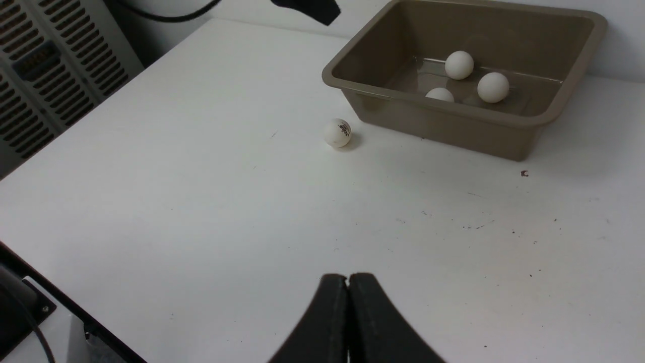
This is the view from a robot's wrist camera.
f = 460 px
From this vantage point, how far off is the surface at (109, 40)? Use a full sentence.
Relative to the camera, the surface at (109, 40) sits at a depth of 41.3 in.
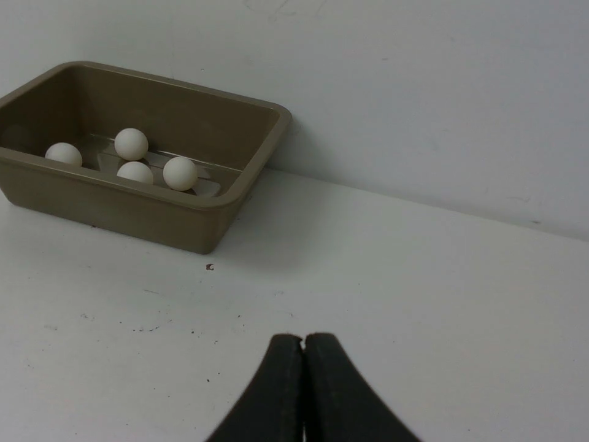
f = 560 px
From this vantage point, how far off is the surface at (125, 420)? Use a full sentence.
Relative to the camera, the surface at (125, 420) sits at a depth of 16.7 in.
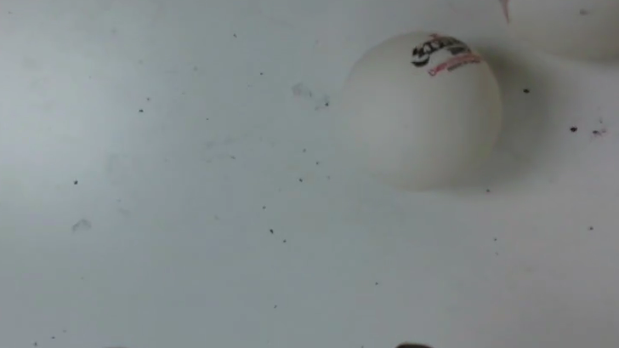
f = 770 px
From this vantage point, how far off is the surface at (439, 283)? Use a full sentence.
Relative to the camera, the surface at (439, 283) sits at a depth of 8.6 in.
